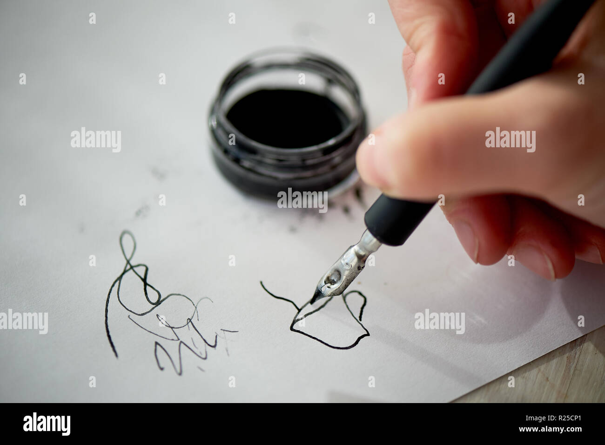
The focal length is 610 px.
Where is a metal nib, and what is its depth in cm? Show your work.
Location: (346, 267)
Edge pixels: (312, 304), (374, 238)
Apparent size = √((374 - 312)² + (304 - 238)²) = 91 px
True size ≈ 2.3 cm
Distance = focal length × true size / apparent size = 610 × 2.3 / 91 = 15.4 cm
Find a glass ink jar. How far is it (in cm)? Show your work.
Location: (288, 124)
Edge pixels: (208, 123), (365, 125)
Apparent size = √((365 - 208)² + (125 - 123)²) = 157 px
True size ≈ 4.8 cm
Distance = focal length × true size / apparent size = 610 × 4.8 / 157 = 18.6 cm
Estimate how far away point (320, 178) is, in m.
0.178
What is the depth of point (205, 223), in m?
0.175
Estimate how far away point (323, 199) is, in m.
0.184
